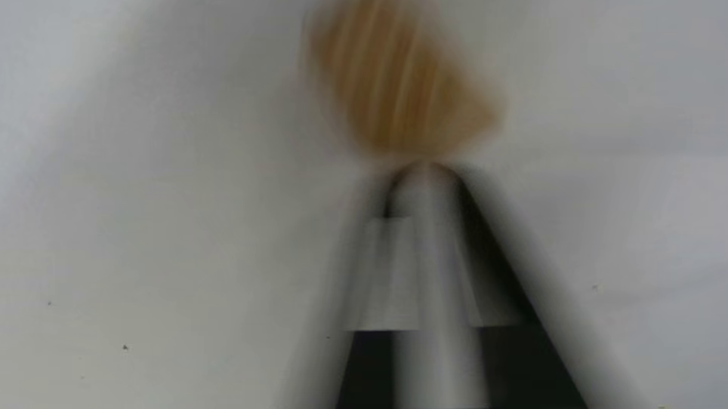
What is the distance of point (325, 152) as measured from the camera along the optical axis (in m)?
0.128

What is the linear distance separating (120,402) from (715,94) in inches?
9.10

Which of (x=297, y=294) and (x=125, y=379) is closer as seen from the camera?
(x=297, y=294)

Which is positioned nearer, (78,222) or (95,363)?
(78,222)

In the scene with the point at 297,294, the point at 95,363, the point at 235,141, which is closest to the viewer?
the point at 235,141

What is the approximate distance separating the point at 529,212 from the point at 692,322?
80mm

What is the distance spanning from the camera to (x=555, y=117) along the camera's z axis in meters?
0.118

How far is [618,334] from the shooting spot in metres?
0.166

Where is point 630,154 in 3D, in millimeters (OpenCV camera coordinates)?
(70, -13, 123)

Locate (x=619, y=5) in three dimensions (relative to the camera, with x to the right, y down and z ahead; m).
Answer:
(0.056, -0.043, 0.102)

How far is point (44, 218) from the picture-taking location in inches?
5.73

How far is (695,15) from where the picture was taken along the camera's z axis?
10.2 centimetres

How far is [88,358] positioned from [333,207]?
119 mm

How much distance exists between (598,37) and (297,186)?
0.083m

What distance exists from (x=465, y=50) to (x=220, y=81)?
58 millimetres

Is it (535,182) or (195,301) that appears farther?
(195,301)

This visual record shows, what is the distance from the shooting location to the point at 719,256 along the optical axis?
0.142m

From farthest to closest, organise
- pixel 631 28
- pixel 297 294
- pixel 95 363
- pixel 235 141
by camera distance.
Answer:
pixel 95 363 → pixel 297 294 → pixel 235 141 → pixel 631 28

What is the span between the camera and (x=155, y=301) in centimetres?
16.5

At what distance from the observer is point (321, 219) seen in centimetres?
14.1

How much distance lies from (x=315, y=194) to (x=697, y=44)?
3.95 inches

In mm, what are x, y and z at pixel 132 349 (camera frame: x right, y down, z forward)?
(-83, 53, 181)

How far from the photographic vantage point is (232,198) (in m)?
0.138
